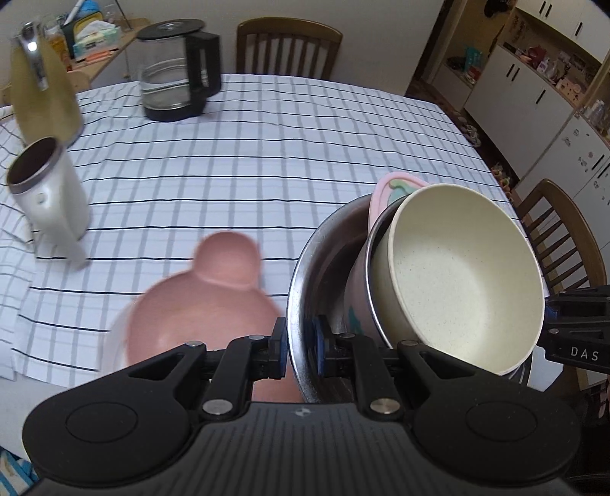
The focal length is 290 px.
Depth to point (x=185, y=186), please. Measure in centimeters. 38.1 centimeters
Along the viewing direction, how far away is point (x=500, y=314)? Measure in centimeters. 14.8 centimeters
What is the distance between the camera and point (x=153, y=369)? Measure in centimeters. 7.3 centimeters
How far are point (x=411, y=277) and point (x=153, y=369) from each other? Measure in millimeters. 144 millimeters
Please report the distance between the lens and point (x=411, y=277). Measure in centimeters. 16.3 centimeters
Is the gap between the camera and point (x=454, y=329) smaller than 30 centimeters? yes
